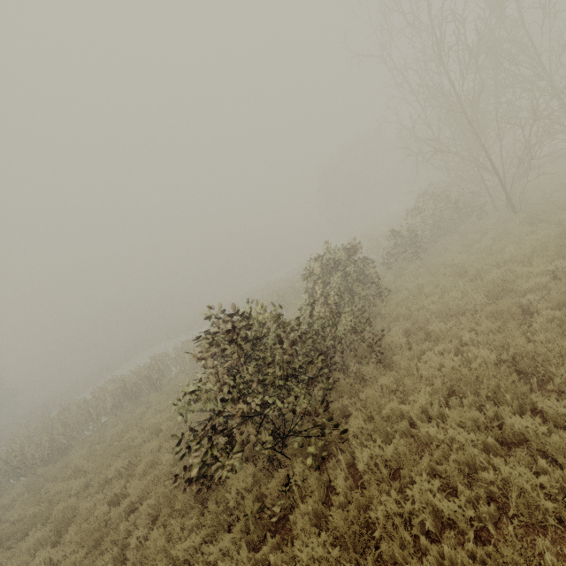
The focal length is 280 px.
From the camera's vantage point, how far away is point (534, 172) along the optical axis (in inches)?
819

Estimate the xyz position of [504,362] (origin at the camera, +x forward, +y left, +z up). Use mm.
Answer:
(5953, -4660, -1665)

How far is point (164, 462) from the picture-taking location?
8.36 metres

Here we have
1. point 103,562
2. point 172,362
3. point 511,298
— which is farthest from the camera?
point 172,362

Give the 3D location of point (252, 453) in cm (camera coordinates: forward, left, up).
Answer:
(724, 78, -436)

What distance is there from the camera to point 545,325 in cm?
554

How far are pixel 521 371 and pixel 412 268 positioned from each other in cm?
924

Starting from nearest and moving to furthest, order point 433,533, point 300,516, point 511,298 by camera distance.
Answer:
point 433,533
point 300,516
point 511,298

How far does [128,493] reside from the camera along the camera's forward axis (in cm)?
825

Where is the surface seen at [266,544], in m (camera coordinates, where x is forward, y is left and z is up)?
(4.51, 0.26, -4.16)

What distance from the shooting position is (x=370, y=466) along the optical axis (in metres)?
4.92

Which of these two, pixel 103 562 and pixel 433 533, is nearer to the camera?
pixel 433 533

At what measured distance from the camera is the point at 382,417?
6.07 m

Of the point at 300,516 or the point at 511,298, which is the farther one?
the point at 511,298

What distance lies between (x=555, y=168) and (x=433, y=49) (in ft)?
39.2

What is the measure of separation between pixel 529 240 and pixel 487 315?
185 inches

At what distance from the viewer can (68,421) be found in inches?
642

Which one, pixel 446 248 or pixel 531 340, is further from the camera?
pixel 446 248

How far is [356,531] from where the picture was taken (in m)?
3.86
